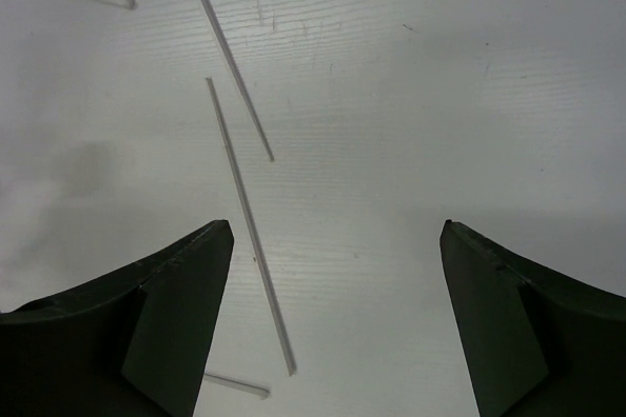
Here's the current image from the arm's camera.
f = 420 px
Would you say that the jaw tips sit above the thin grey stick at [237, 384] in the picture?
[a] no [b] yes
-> [b] yes
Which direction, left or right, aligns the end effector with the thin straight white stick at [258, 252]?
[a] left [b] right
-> [a] left
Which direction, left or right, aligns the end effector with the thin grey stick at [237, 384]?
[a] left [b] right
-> [a] left
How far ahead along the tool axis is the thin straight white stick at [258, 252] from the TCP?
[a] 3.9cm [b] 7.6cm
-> [b] 7.6cm
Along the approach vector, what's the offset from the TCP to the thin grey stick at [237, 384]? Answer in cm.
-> 0.7cm
